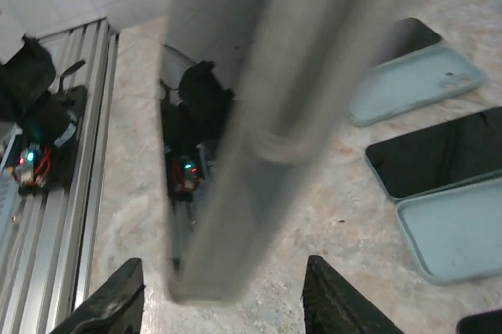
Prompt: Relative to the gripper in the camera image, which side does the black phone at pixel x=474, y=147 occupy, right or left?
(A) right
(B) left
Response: (A) right

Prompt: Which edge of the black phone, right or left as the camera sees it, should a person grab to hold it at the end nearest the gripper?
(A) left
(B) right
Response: (A) left

